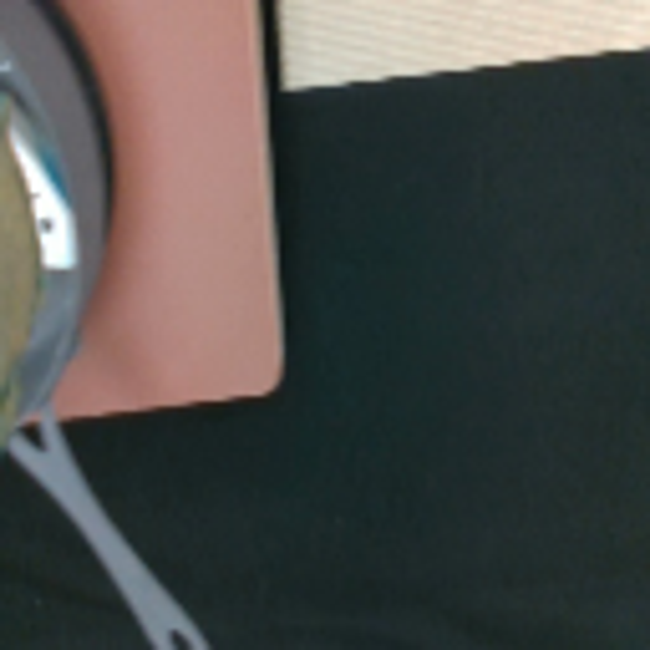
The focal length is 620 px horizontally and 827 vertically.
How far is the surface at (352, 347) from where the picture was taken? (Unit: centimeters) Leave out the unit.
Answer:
29.7
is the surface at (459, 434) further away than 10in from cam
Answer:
Yes
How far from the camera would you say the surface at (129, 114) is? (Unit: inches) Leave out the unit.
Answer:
9.4
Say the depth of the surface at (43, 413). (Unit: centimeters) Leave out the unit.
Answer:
23.3
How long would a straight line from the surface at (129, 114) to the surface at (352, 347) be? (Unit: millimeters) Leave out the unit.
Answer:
126
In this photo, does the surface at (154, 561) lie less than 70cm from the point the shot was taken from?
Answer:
Yes
